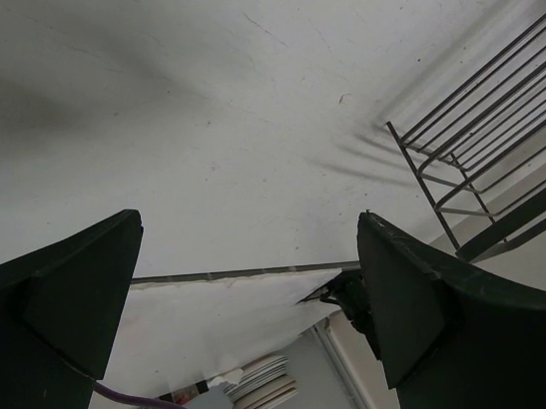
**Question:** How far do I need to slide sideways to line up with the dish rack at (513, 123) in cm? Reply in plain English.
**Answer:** In the left-right direction, the dish rack at (513, 123) is displaced from the claw by 29.8cm to the right.

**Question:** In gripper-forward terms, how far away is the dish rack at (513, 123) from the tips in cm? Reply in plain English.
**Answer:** Measured along the approach axis, the fingertips are short of the dish rack at (513, 123) by 25.6cm.

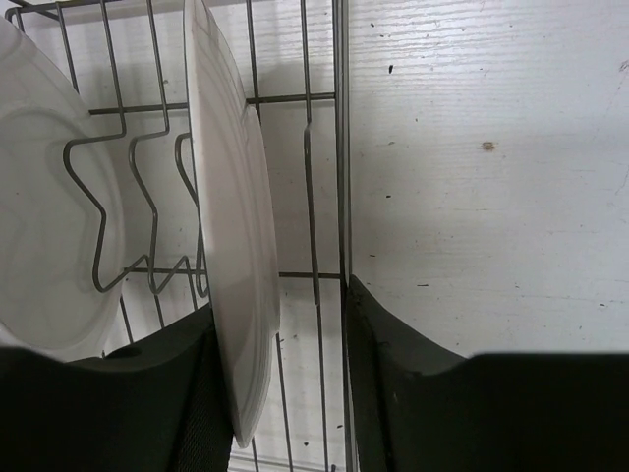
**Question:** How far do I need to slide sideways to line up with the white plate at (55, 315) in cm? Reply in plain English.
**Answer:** In the left-right direction, the white plate at (55, 315) is displaced from the claw by 11.5cm to the left.

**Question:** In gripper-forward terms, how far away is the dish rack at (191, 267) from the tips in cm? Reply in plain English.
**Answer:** Measured along the approach axis, the fingertips are short of the dish rack at (191, 267) by 8.7cm.

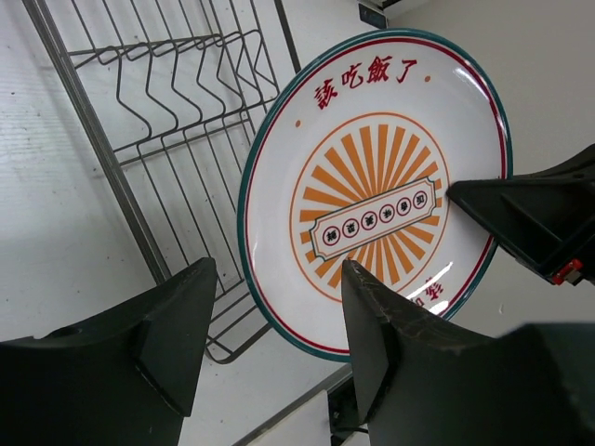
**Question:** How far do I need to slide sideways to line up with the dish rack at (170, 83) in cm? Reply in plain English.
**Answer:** In the left-right direction, the dish rack at (170, 83) is displaced from the claw by 14.1cm to the left.

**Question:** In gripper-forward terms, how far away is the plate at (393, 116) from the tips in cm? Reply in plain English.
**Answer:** Measured along the approach axis, the fingertips are short of the plate at (393, 116) by 10.4cm.

